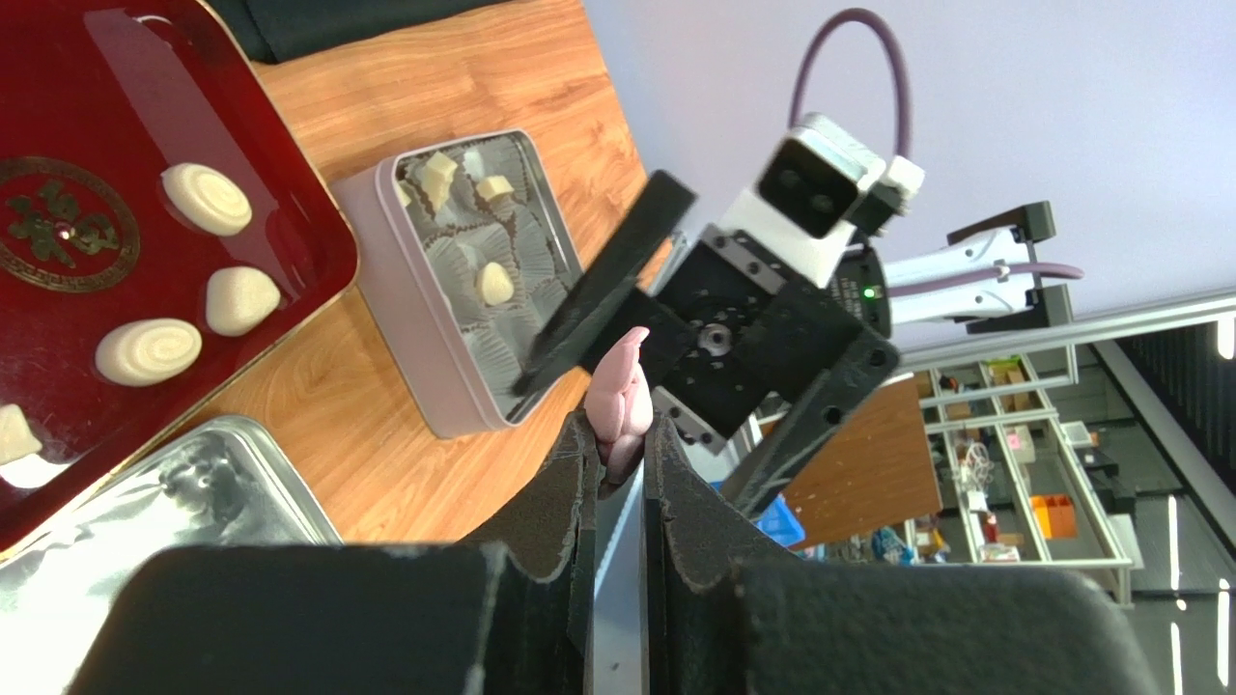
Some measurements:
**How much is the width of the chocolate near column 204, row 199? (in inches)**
Just about 1.0 inches.

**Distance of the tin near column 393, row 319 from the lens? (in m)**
Its depth is about 0.386 meters.

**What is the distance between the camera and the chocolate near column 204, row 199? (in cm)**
Maybe 29.3 centimeters.

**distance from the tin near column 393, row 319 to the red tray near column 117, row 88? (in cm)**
Roughly 16.9 centimeters in a straight line.

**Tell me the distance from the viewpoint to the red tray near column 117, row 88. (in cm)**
27.9 centimeters from the camera.

